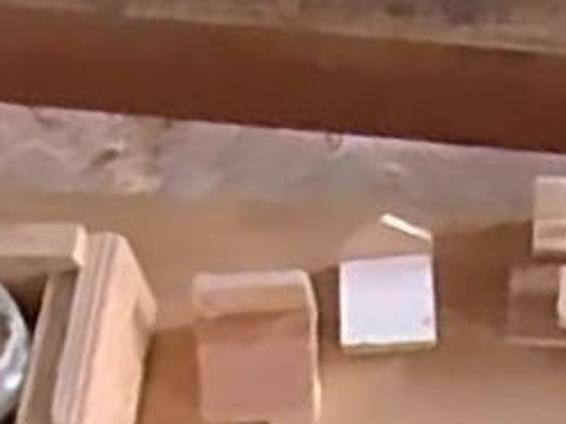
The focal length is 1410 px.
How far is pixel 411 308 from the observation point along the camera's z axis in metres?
0.698

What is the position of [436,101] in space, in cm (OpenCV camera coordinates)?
(10.7, -7.7, 97.9)

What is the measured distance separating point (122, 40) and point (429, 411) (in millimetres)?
419

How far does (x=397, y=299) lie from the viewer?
701 millimetres

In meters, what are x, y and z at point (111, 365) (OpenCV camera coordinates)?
(-0.078, 0.070, 0.656)

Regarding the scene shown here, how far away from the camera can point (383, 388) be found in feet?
2.257

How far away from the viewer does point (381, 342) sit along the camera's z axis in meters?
0.694

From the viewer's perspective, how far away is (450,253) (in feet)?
2.349

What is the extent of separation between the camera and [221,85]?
39.66 inches

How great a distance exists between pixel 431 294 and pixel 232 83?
346 mm

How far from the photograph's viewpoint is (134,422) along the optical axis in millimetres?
683

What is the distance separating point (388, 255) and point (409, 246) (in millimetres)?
11

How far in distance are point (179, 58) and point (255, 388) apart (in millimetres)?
358

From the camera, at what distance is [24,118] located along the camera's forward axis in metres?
1.734

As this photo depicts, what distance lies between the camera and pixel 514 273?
69.8 cm

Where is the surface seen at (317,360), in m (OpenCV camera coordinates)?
(0.017, 0.073, 0.689)
